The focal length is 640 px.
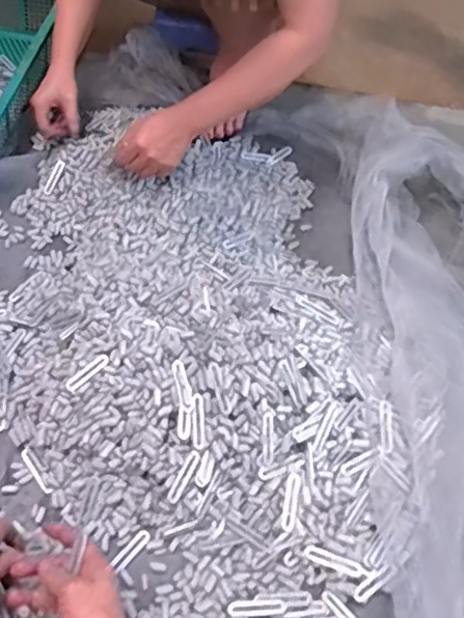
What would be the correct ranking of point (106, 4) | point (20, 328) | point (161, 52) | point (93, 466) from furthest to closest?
point (106, 4) → point (161, 52) → point (20, 328) → point (93, 466)

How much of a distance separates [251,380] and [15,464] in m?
0.292

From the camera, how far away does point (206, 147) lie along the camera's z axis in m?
1.080

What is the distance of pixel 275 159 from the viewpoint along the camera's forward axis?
1126 mm

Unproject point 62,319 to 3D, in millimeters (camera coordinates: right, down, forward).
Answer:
(-222, 13, 815)

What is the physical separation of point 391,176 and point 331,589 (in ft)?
1.816

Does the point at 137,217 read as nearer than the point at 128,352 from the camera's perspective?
No

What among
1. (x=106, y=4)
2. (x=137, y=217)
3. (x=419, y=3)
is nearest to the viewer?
(x=137, y=217)

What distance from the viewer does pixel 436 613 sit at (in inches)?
26.57

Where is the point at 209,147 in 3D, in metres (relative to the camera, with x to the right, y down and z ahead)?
(-0.041, -0.282, 1.085)

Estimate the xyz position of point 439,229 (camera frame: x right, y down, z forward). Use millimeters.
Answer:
(319, -131, 1055)

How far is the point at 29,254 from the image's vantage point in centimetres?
92.4

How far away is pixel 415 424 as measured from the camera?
846 mm

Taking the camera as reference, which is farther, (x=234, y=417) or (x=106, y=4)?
(x=106, y=4)

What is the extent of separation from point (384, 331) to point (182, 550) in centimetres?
38.6

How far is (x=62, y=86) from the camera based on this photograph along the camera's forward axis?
1008 millimetres

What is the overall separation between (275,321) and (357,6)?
1.371m

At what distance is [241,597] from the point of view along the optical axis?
0.726m

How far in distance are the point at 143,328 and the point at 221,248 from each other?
21.6cm

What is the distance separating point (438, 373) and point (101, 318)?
17.37 inches

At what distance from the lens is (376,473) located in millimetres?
799

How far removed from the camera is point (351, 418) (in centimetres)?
80.3
